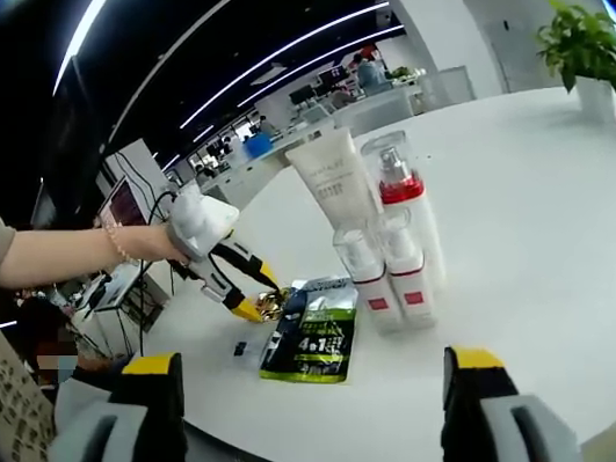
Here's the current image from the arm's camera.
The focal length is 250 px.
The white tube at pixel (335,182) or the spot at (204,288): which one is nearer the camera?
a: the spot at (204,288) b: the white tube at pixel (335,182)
b
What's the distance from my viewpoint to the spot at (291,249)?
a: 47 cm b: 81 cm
a
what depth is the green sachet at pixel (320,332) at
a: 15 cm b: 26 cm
b
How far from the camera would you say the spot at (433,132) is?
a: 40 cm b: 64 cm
b
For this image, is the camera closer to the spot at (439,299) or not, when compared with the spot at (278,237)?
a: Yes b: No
a
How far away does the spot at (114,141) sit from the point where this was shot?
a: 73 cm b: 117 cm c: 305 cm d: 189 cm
c
